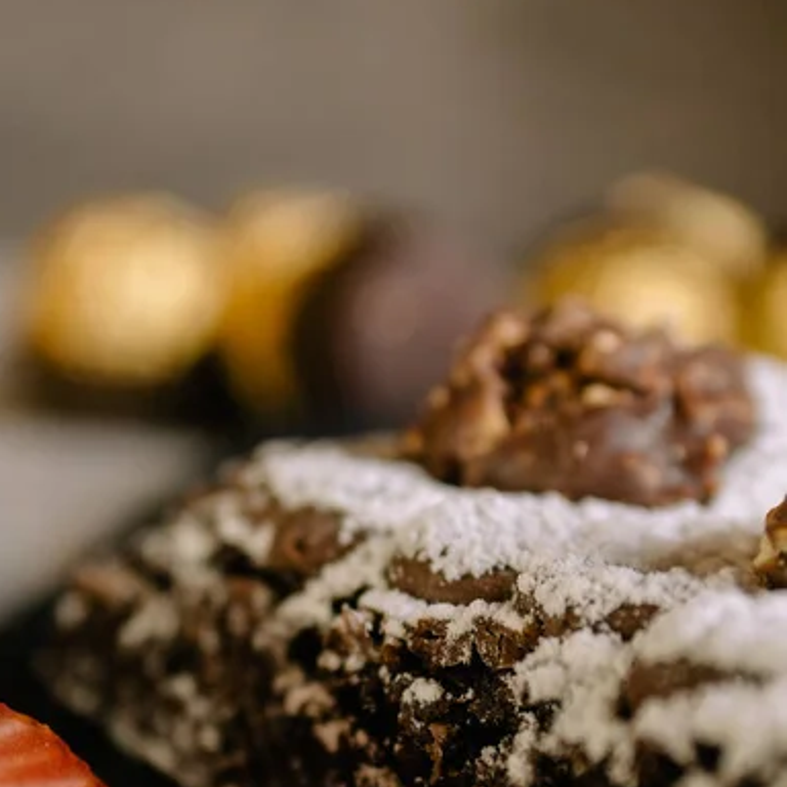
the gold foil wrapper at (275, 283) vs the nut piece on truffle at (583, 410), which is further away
the gold foil wrapper
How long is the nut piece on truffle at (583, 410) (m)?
0.028 m
